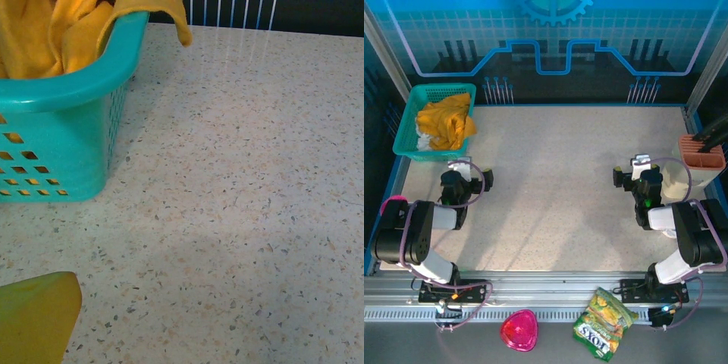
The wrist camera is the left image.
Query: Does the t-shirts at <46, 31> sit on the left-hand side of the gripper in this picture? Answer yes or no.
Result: yes
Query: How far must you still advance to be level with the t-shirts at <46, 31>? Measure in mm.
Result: It's 121 mm.
